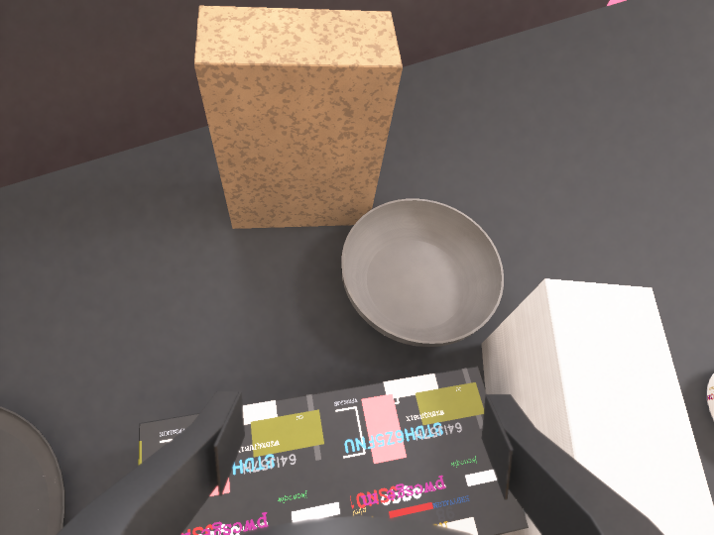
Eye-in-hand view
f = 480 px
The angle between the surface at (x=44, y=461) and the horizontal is 20 deg.
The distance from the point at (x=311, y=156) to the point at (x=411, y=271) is 14.2 cm.
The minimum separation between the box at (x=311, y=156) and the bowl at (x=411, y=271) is 0.5 cm.
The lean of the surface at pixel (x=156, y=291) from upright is 90 deg.
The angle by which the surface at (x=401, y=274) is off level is 0 deg.
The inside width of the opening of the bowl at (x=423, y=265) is 13.6 cm.
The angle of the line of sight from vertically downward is 29 deg.
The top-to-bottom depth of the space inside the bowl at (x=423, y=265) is 3.2 cm.
